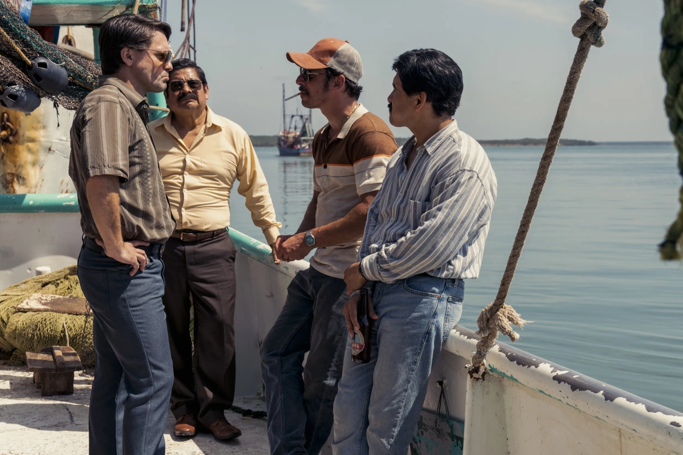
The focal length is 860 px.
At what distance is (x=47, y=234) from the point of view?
6497 millimetres

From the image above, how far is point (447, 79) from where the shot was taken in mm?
2821

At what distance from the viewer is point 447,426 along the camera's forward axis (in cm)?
302

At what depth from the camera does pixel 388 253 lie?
2.73 meters

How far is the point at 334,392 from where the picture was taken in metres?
3.46

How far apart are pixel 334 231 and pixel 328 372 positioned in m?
0.57

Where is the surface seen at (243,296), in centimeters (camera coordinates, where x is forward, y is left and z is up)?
(546, 62, -44)

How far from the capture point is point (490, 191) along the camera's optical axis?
2.79 m

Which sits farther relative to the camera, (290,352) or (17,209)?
(17,209)

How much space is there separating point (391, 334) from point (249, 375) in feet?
8.87

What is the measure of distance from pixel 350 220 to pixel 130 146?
2.77 feet

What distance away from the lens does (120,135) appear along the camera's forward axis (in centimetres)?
299

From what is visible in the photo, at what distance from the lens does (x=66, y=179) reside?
25.9ft

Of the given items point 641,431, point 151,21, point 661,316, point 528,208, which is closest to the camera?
point 641,431

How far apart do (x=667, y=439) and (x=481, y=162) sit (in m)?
1.10

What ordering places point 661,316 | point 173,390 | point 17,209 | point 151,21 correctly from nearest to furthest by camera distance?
1. point 151,21
2. point 173,390
3. point 17,209
4. point 661,316

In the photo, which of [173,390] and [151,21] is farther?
[173,390]

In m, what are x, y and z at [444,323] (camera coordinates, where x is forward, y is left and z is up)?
(2.88, -0.35, -0.32)

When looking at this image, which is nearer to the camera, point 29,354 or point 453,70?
point 453,70

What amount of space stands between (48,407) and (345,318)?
2.69m

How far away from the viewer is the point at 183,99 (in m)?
4.43

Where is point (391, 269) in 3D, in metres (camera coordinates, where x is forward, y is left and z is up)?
(2.73, -0.16, -0.13)

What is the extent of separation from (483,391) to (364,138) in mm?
1102
